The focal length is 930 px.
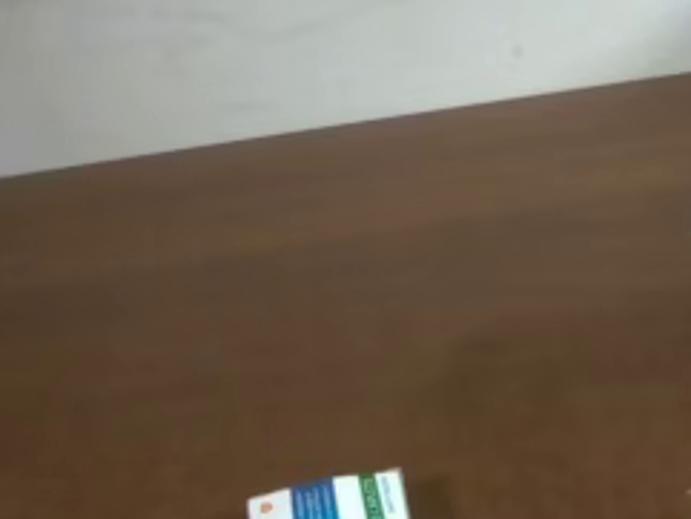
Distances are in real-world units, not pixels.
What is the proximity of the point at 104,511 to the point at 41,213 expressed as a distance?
264 millimetres

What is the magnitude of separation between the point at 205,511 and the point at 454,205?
0.232 meters

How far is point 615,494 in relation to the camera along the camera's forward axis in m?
0.320

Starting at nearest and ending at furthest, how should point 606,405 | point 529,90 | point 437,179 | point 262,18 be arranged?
point 606,405 → point 437,179 → point 262,18 → point 529,90

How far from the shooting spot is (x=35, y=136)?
60.7 centimetres

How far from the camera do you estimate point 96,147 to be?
0.614m

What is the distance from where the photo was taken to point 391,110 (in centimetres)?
61.5

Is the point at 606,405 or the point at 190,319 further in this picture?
the point at 190,319

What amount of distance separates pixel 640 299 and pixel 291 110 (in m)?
0.286

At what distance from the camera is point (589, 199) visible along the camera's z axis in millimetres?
493

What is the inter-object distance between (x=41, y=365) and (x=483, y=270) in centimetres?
20.9

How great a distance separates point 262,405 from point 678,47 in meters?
0.392

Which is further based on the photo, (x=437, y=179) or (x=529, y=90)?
(x=529, y=90)

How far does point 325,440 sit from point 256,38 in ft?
1.003

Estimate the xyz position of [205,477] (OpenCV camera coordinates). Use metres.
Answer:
(-0.052, 0.082, 0.358)

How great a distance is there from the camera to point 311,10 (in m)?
0.578

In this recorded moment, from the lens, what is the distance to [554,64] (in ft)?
1.989

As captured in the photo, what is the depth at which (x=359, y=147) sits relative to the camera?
1.922 feet

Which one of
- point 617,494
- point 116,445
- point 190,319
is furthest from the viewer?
point 190,319

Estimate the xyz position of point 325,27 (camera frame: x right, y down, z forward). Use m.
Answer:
(-0.012, -0.146, 0.583)

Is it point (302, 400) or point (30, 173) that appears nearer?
point (302, 400)

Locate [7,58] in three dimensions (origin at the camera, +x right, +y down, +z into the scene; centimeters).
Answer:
(-20.6, -12.3, 57.9)

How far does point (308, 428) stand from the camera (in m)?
0.373
